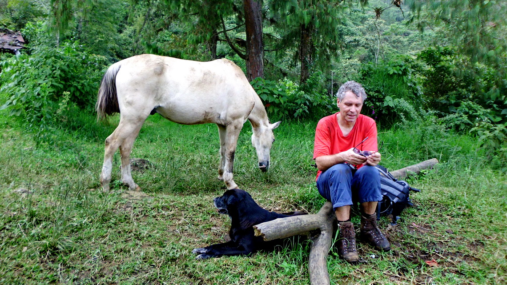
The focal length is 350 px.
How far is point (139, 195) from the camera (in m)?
4.195
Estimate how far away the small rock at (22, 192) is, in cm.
375.0
